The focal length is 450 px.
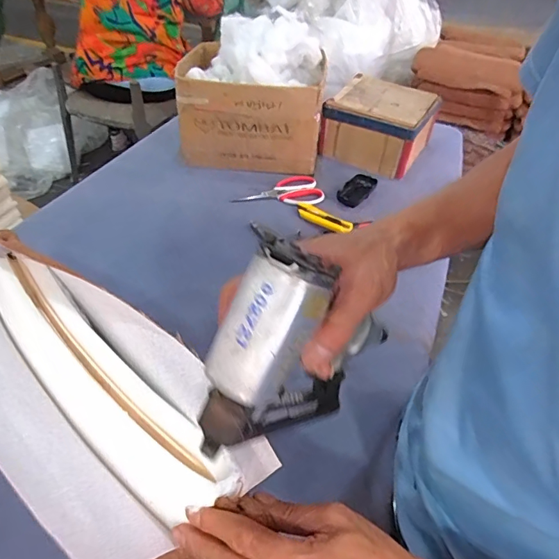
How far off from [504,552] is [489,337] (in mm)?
157

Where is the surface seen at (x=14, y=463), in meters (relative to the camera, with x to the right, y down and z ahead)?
(-0.190, 0.132, 0.325)

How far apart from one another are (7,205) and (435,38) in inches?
79.66

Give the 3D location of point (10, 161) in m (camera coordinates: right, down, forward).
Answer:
(-1.396, -0.611, 2.355)

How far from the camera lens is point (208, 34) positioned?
252.6cm

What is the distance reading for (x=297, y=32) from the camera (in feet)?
3.133

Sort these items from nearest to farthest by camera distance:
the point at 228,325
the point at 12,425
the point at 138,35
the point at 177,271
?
the point at 228,325
the point at 12,425
the point at 177,271
the point at 138,35

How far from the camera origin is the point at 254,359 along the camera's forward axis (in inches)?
9.74

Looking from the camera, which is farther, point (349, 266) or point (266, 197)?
point (266, 197)

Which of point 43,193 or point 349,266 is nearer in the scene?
point 349,266

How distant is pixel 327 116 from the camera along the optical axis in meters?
1.003

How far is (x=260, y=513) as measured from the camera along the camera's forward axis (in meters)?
0.319

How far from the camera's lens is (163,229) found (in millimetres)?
882

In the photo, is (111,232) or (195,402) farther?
(111,232)

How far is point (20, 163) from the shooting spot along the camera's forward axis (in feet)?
7.790

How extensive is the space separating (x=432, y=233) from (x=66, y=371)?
32.7 cm

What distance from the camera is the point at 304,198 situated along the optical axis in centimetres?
94.6

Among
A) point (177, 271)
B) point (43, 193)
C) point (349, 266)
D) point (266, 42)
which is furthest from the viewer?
point (43, 193)

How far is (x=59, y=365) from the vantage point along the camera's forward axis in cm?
40.0

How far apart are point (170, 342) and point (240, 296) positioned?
151mm

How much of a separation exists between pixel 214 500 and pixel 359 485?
0.893 feet

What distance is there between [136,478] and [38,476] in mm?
68

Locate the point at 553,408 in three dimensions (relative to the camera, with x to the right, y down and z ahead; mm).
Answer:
(156, 73, 259)
